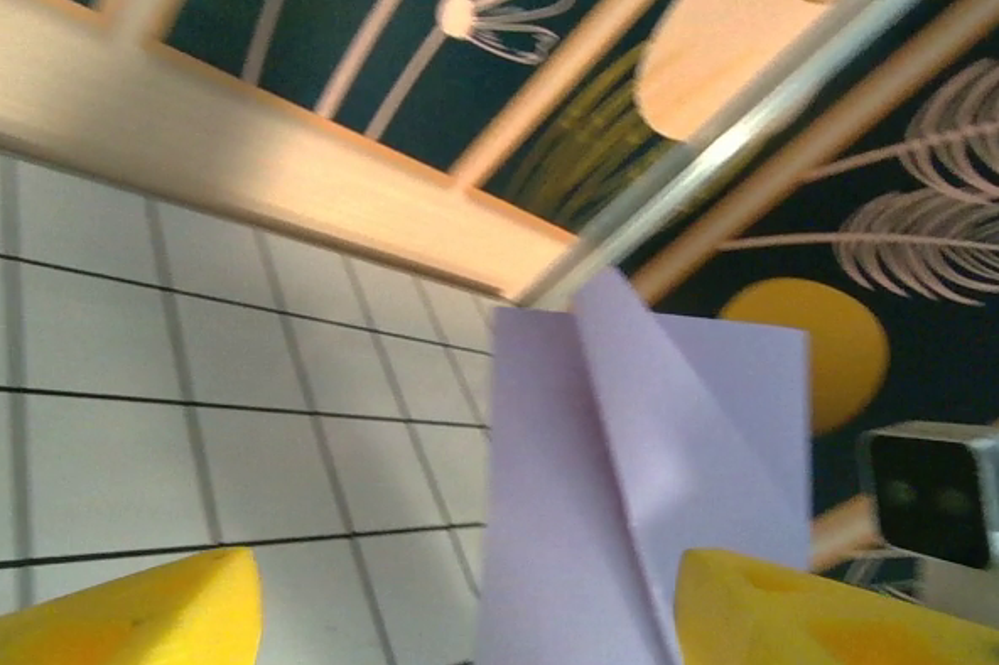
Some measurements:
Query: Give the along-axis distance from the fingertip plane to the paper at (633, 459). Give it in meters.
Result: 0.071 m
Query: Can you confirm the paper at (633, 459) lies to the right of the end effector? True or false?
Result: true
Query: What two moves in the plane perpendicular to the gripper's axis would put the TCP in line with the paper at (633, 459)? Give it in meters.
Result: 0.044 m right / 0.032 m down
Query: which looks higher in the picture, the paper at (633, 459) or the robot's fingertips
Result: the paper at (633, 459)
